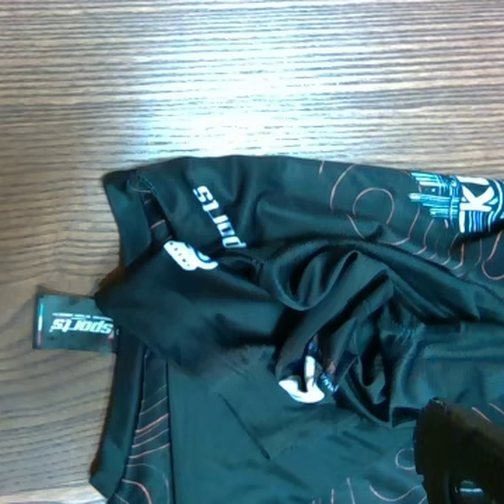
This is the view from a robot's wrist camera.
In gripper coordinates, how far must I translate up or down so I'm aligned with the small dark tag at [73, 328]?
down 72 millimetres
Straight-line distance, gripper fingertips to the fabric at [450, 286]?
216 millimetres
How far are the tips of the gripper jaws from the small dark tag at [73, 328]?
165 millimetres
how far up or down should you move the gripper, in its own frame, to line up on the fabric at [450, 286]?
down 58 millimetres
